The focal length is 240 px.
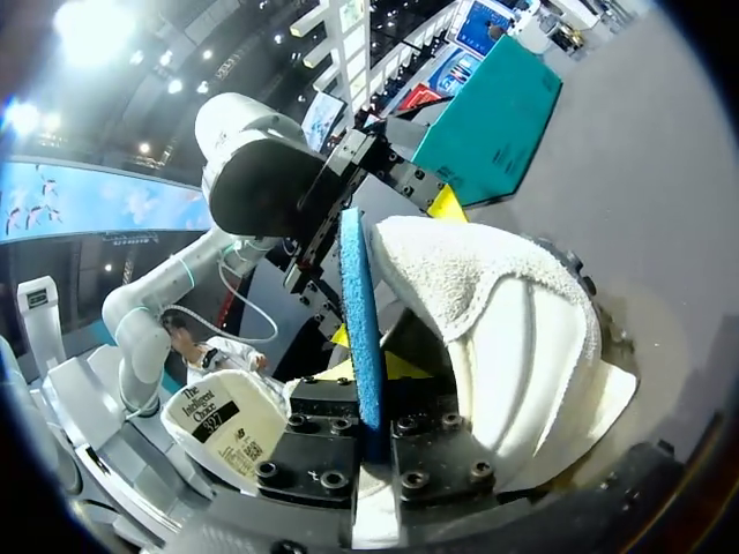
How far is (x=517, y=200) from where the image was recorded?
0.869 feet

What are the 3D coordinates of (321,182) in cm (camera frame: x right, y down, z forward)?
(-3.6, -5.6, 15.6)

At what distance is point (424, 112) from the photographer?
239.1 cm

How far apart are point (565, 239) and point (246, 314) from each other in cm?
303.7

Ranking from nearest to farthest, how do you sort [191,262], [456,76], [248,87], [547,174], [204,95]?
[547,174] → [191,262] → [204,95] → [248,87] → [456,76]

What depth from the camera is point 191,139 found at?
13.219 feet

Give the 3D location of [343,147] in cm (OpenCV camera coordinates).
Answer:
(-2.0, -7.8, 14.5)

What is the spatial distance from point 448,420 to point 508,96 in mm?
399

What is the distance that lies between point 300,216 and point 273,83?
6.750m

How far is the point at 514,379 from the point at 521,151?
32.8 centimetres

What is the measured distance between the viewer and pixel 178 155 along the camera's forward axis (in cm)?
400.8

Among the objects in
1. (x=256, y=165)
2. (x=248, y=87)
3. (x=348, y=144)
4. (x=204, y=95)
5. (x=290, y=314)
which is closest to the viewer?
(x=256, y=165)

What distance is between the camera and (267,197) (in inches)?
5.56

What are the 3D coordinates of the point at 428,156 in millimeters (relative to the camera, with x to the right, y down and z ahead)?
(85, -174, 353)

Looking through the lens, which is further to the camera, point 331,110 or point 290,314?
point 331,110

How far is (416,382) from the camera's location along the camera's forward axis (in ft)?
0.276

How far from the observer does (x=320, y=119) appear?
543.7cm

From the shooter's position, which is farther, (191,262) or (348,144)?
(191,262)

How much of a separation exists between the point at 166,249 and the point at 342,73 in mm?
6567

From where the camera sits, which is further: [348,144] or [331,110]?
[331,110]

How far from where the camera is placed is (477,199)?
0.386 meters

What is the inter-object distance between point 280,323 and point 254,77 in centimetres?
570.7

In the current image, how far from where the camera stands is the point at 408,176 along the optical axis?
5.33 inches
